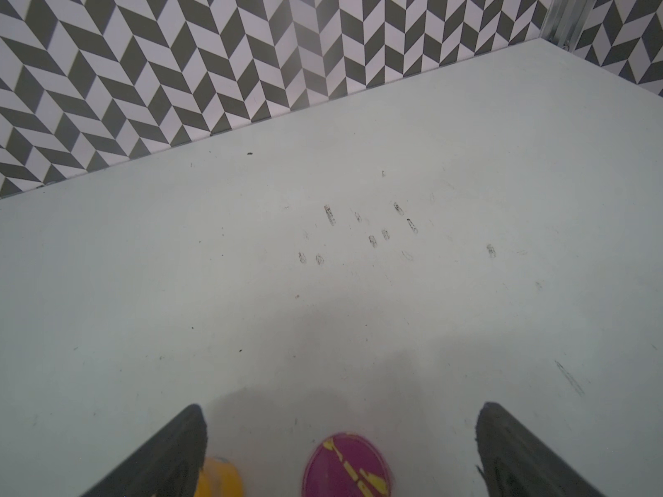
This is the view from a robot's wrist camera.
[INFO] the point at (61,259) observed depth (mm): 250
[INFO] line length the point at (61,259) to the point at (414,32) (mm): 436
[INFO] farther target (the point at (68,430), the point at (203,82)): point at (203,82)
